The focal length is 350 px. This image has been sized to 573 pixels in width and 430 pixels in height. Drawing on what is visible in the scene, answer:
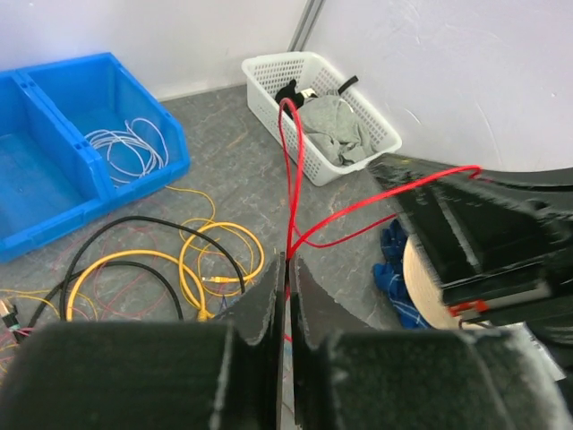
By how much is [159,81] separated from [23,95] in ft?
0.907

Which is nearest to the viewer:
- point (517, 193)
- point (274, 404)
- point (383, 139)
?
point (274, 404)

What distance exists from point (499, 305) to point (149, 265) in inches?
19.59

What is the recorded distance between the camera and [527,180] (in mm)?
181

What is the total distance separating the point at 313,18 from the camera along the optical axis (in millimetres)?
862

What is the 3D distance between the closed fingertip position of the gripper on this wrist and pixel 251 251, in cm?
48.9

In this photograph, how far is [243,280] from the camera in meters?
0.582

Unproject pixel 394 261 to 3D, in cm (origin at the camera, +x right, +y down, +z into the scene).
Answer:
(21.2, 9.3, 72.4)

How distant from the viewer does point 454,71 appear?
2.276 ft

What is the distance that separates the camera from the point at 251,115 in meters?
0.836

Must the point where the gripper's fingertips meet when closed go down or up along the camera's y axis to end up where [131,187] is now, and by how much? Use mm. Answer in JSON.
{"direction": "up", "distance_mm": 63}

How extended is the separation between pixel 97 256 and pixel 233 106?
46.8 centimetres

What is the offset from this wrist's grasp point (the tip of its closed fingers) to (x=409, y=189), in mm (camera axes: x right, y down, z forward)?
(66, -33, 41)

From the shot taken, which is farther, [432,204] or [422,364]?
[432,204]

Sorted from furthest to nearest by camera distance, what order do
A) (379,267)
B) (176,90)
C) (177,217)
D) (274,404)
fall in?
(176,90), (379,267), (177,217), (274,404)

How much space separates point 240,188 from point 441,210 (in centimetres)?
54.9

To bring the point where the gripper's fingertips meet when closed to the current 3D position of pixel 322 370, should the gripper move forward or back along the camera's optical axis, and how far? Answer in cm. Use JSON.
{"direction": "back", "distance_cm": 11.5}

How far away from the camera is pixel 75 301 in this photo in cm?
48.3

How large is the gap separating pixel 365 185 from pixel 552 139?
37.4cm

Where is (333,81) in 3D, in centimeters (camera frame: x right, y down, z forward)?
(10.7, -34.1, 88.9)

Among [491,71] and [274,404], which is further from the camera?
[491,71]

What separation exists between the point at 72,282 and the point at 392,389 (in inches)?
22.44

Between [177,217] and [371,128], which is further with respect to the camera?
[371,128]

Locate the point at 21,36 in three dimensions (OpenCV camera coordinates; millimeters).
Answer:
(-401, -267, 515)

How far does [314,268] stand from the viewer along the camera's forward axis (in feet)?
2.176

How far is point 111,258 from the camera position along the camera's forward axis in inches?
20.64

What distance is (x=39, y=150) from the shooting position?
57.9cm
